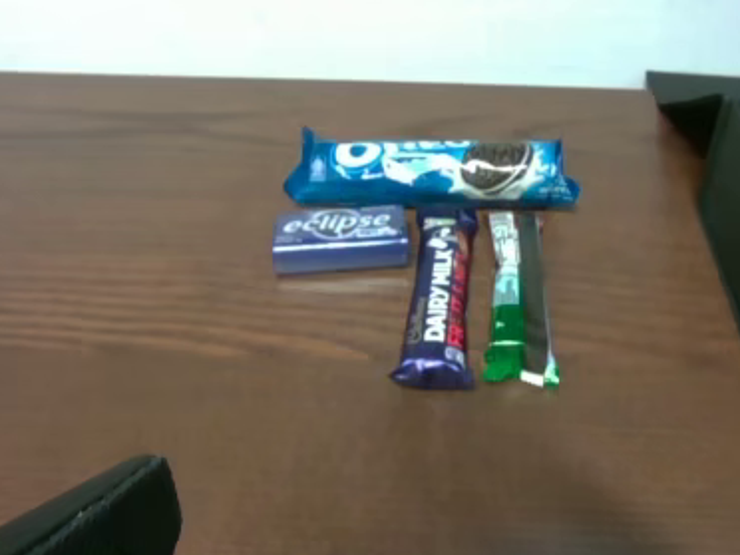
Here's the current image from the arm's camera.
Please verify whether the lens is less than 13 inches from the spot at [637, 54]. Nope.
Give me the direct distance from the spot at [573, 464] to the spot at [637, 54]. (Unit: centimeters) Estimated: 45.5 centimeters.
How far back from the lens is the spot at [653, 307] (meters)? Approximately 0.349 meters.
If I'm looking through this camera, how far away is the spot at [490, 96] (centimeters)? The depth is 57.9 centimeters.
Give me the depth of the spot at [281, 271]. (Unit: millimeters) 397 millimeters from the camera.
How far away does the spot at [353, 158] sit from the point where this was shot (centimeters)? It's about 42.1 centimeters away.
